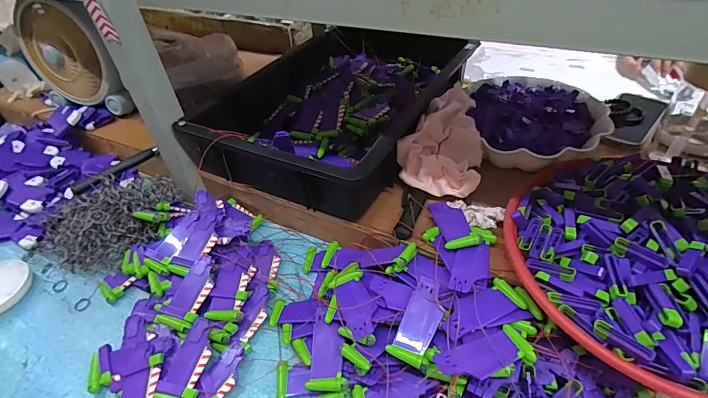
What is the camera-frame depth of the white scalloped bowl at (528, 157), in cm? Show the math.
Edge pixels: (466, 88), (613, 129)
True size across the line of sight ≈ 22.9 cm
Size in pixels = √((613 − 466)² + (129 − 88)²) = 153 px
Focal length ≈ 390 px
Distance = focal length × true size ÷ size in pixels = 390 × 22.9 ÷ 153 = 58.4 cm
